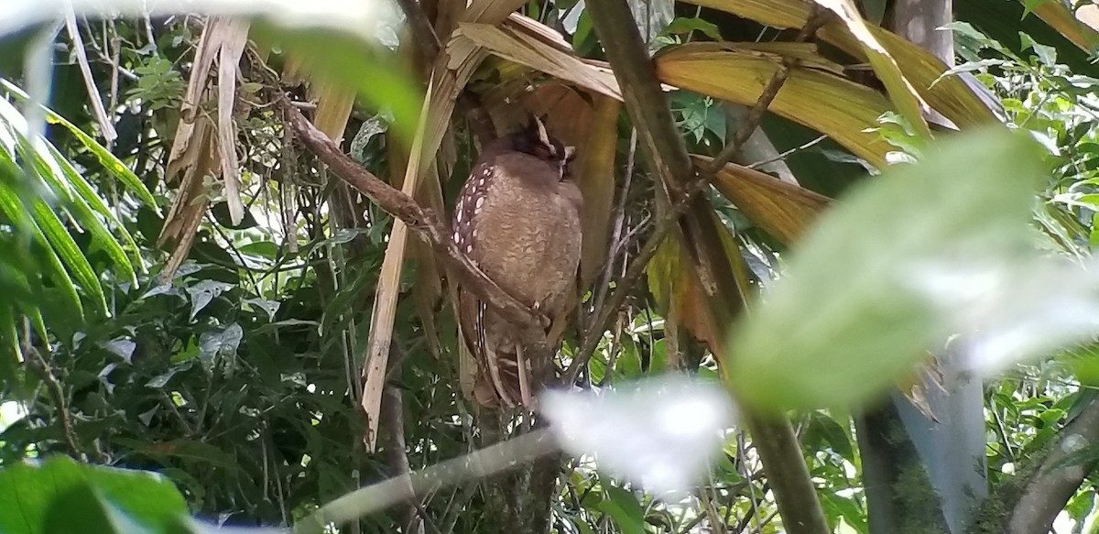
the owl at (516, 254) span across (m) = 0.2
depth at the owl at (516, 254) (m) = 1.6
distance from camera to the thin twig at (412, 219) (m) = 1.3
